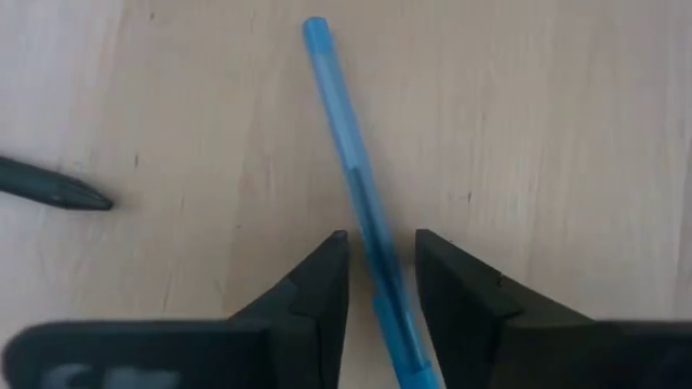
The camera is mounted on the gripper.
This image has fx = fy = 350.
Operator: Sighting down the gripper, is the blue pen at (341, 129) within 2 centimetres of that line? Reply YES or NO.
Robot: NO.
